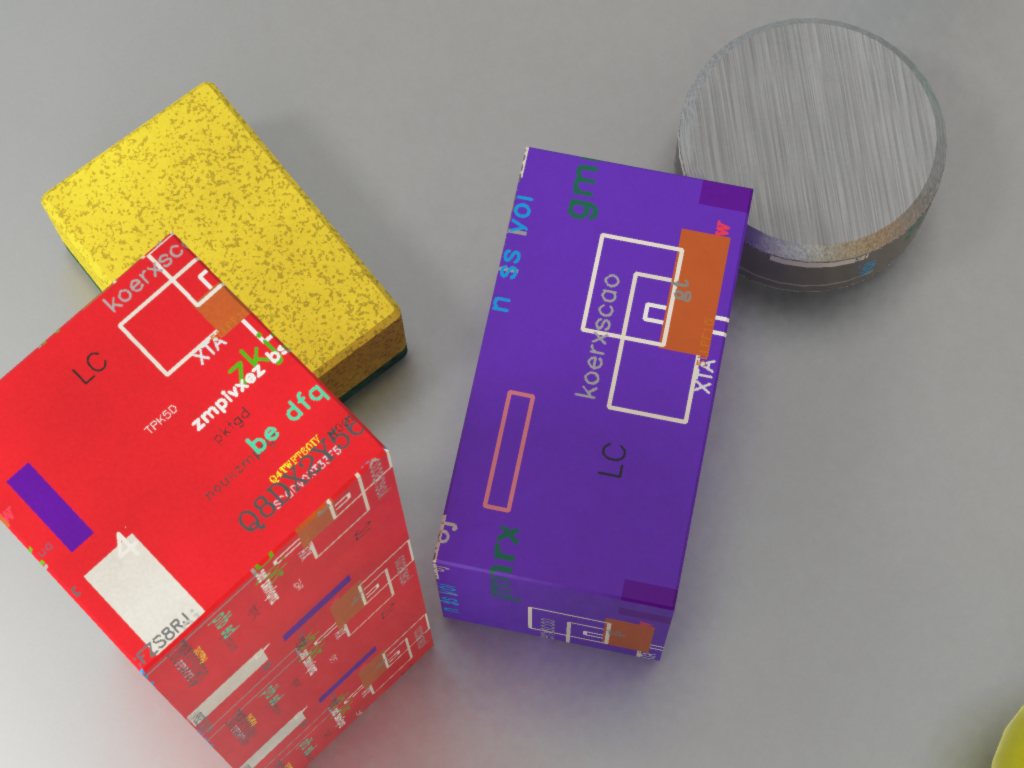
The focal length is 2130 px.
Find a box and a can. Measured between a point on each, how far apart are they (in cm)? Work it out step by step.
Box: pixel (213, 512), depth ~ 45.0 cm
Can: pixel (816, 149), depth ~ 67.2 cm
Offset across the image ~ 18.9 cm
Depth offset = 67.2 - 45.0 = 22.2 cm
Distance = sqrt(offset across the image**2 + depth offset**2) = sqrt(18.9**2 + 22.2**2) = 29.2 cm
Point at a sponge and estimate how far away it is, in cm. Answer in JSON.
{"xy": [234, 233], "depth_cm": 66.1}
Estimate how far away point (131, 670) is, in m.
0.66
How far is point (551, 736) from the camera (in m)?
0.65
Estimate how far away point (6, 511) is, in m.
0.45
